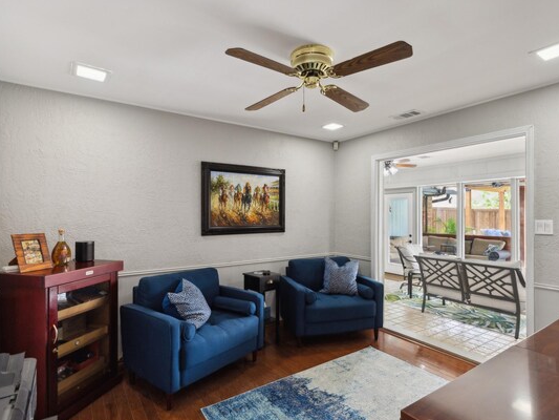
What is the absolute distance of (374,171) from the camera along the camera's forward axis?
4.23 m

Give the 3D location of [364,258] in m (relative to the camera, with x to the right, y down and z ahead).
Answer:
(1.14, 0.66, 4.37)

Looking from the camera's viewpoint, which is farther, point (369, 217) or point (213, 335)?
point (369, 217)

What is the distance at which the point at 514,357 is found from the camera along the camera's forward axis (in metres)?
1.41

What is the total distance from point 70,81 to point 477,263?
4.62m

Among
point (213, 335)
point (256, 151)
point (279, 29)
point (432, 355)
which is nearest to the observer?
point (279, 29)

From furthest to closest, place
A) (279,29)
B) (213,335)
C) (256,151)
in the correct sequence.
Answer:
1. (256,151)
2. (213,335)
3. (279,29)

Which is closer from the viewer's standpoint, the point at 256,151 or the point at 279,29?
the point at 279,29

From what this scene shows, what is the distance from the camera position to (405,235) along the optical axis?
24.7 ft

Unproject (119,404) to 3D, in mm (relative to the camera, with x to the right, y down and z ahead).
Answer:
(-1216, 1476, 2453)

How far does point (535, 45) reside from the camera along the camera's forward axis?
82.6 inches

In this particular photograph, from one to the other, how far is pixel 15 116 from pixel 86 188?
75cm

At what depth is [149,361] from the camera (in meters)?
2.51

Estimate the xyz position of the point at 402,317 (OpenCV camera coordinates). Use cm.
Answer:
(170, 149, 452)

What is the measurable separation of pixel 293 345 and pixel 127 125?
2.83 meters

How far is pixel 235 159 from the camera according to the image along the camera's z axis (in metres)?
3.86

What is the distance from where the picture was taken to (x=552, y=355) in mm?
1438

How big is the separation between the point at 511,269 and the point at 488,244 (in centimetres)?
304

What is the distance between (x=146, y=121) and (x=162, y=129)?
0.17 meters

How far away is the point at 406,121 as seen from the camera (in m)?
3.76

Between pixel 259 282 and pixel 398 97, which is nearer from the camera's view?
pixel 398 97

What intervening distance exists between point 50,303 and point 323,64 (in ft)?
7.79

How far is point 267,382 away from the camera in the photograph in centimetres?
277
